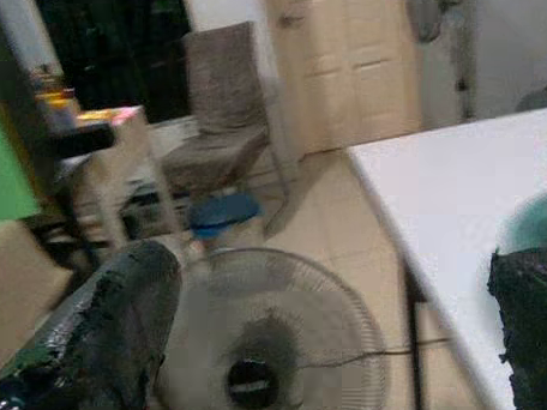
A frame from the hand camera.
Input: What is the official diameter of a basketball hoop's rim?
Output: The official inside diameter of a basketball hoop's rim is 18 inches, or about 46 centimetres.
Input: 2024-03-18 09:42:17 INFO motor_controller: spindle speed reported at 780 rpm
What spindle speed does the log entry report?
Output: 780 rpm
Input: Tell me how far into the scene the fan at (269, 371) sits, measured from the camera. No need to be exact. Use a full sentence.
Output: As far as I can tell, the fan at (269, 371) is 774 mm from the camera.
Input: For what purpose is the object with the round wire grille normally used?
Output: It is normally used to circulate air and keep people cool.
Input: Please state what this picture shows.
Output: The picture shows a slightly blurry indoor room with a fan, a white-topped table, a chair and a closed door, viewed between two dark gripper fingers.
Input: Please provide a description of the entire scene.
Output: The scene is an indoor room with a pale tiled floor, where a fan with a round grille stands in the foreground beside a white-topped table. A chair with a brownish-grey covering stands near a closed, light-coloured panelled door, and a cluttered table is at the left. Two dark, worn gripper fingers enter the view from the lower edges, and the image is somewhat blurred.
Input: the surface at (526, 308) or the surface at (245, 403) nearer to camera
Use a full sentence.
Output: Of the surface at (526, 308) and the surface at (245, 403), the shallower in depth is the surface at (526, 308).
